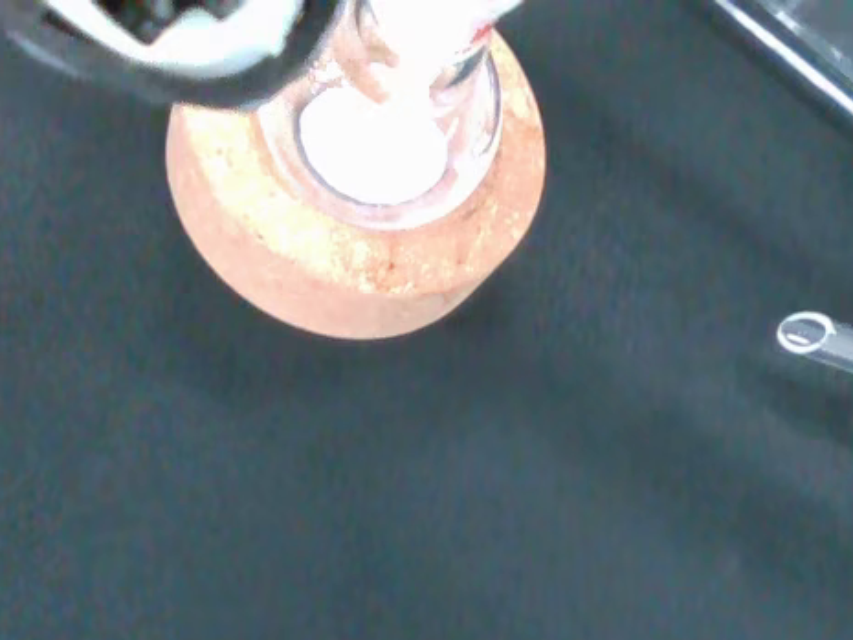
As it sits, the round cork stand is 2.9 centimetres tall.
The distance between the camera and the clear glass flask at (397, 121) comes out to 22.5 centimetres.
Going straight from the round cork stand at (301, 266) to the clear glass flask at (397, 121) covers 3.5 centimetres.
